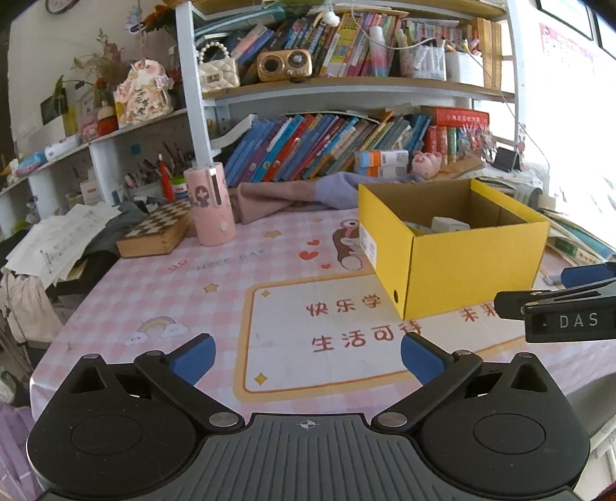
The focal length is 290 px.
Say how far the point at x=65, y=327 is from the pink cylinder @ x=210, y=208. In millimetres, please. Leave out the unit. -> 374
How far into the scene is the point at x=150, y=161, counting from the camera, in millimetres? Leave out the unit. -> 926
How distant is the pink checked tablecloth @ x=192, y=285 from the yellow cardboard box @ x=462, y=265, in millimetres? Leave out the unit. -> 413
For the point at x=323, y=40 and the yellow cardboard box @ x=462, y=265, which is farther from the camera? -> point at x=323, y=40
Pick the nearer of the point at x=62, y=244 and the pink checked tablecloth @ x=192, y=285. -> pink checked tablecloth @ x=192, y=285
I'm trying to tell which is farther from the camera, the point at x=65, y=327 or the point at x=175, y=77. -> point at x=175, y=77
If I drew a straight line from the point at x=150, y=161 to the point at x=126, y=257, how long would it be, in millimetres? Leave out the unit. -> 542
how far away is the point at x=62, y=244 from the point at x=319, y=22
In millimetres, please. Leave out the unit. -> 943
